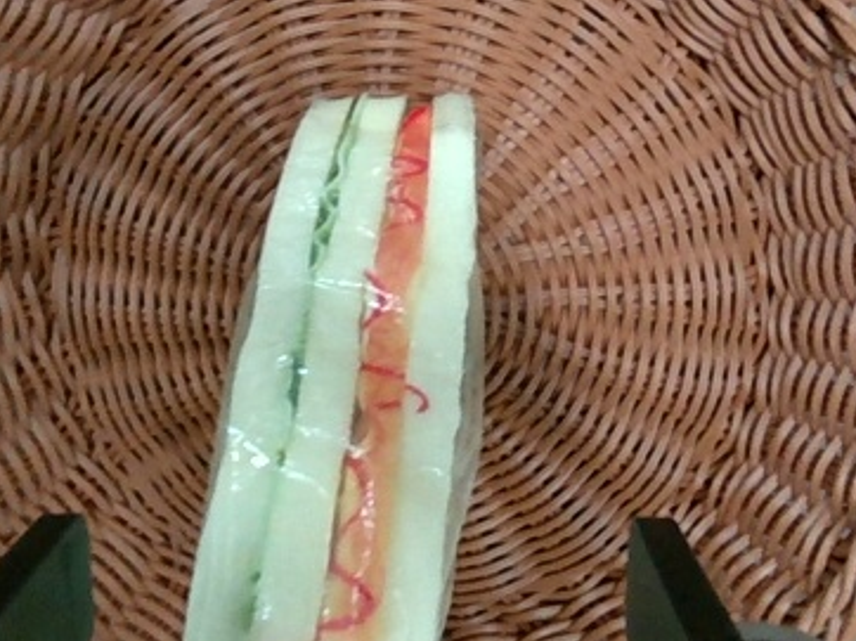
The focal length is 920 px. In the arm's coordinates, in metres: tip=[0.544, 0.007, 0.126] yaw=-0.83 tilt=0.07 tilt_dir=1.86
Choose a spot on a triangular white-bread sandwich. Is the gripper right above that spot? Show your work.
Triangular white-bread sandwich: at (348, 441)
Spot straight below the gripper: (380, 482)
Gap right in the image: about -0.007 m
Gap up in the image: about 0.007 m
Image right, in the arm's axes = (cos(yaw), sin(yaw)) = (cos(-0.83), sin(-0.83)) = (0.675, -0.738)
Image up, in the arm's axes = (-sin(yaw), cos(yaw)) = (0.738, 0.675)
Move = gap right * image right + gap up * image up = -0.007 * (0.675, -0.738) + 0.007 * (0.738, 0.675) = (0.000, 0.010) m
Target = tip + move = (0.544, 0.007) + (0.000, 0.010) = (0.544, 0.017) m
Distance to move = sqrt(0.000^2 + 0.010^2) = 0.010 m
Lined up (within 0.02 m)? 0.010 < 0.02, so yes
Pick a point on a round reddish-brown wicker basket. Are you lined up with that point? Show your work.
Round reddish-brown wicker basket: at (736, 128)
Spot straight below the gripper: (380, 482)
Gap right in the image: about 0.093 m
Gap up in the image: about 0.068 m
Image right, in the arm's axes = (cos(yaw), sin(yaw)) = (cos(-0.83), sin(-0.83)) = (0.675, -0.738)
Image up, in the arm's axes = (-sin(yaw), cos(yaw)) = (0.738, 0.675)
Move = gap right * image right + gap up * image up = 0.093 * (0.675, -0.738) + 0.068 * (0.738, 0.675) = (0.113, -0.023) m
Target = tip + move = (0.544, 0.007) + (0.113, -0.023) = (0.657, -0.016) m
Distance to move = sqrt(0.113^2 + (-0.023)^2) = 0.115 m
Lined up (within 0.02 m)? 0.115 >= 0.02, so no
